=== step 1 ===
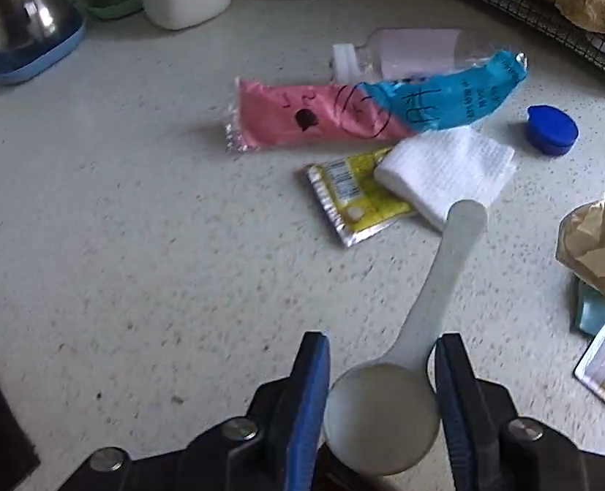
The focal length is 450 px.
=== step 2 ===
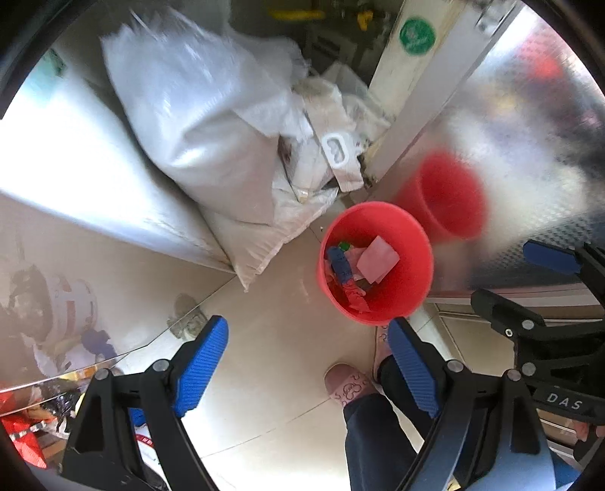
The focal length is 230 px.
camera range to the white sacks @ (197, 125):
175 millimetres
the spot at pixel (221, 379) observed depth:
567 millimetres
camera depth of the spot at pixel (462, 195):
286 millimetres
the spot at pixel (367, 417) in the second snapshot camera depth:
417 millimetres
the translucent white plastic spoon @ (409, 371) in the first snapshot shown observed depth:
111 millimetres
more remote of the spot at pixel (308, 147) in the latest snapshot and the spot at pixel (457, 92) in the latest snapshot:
the spot at pixel (308, 147) in the latest snapshot
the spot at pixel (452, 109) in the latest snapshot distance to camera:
202 millimetres
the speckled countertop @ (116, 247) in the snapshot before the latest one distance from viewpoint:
275 millimetres
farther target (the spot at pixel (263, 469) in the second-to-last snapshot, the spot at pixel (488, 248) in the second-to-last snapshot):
the spot at pixel (488, 248) in the second-to-last snapshot
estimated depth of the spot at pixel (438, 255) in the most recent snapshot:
435 millimetres
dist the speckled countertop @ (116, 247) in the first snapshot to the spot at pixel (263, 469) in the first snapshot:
236 millimetres
